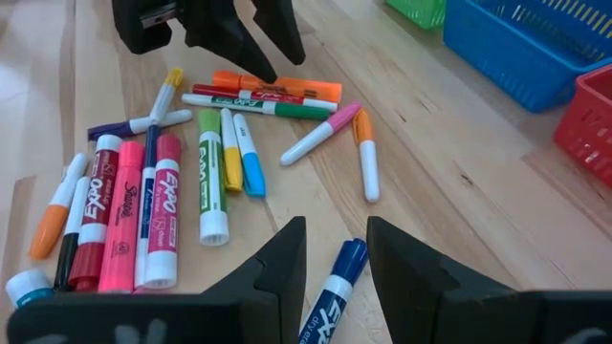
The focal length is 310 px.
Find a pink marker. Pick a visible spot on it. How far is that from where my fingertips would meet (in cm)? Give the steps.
Where the fingertips would meet: at (337, 227), depth ≈ 10.9 cm
Pink marker: at (120, 247), depth ≈ 19.3 cm
Ahead = object depth - fingertip depth = 19.3 - 10.9 = 8.4 cm
Right of the fingertips ≈ -12.8 cm
Down from the fingertips ≈ 2.8 cm
Distance = √(ahead² + right² + down²) = √(8.4² + (-12.8)² + 2.8²) = 15.6 cm
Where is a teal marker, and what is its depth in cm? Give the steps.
Location: (288, 110)
Opposite edges: (182, 96), (328, 115)
Span in pixels = √((328 - 182)² + (115 - 96)²) = 147 px
Physical span ≈ 13.7 cm
Distance = focal length · physical span / span in pixels = 310 · 13.7 / 147 = 28.9 cm
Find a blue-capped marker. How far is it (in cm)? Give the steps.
Location: (319, 325)
Opposite edges: (323, 288), (347, 299)
Span in pixels = √((347 - 323)² + (299 - 288)²) = 26 px
Physical span ≈ 1.5 cm
Distance = focal length · physical span / span in pixels = 310 · 1.5 / 26 = 17.9 cm
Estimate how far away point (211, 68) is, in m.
0.32
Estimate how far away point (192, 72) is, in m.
0.32
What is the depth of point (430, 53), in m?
0.33
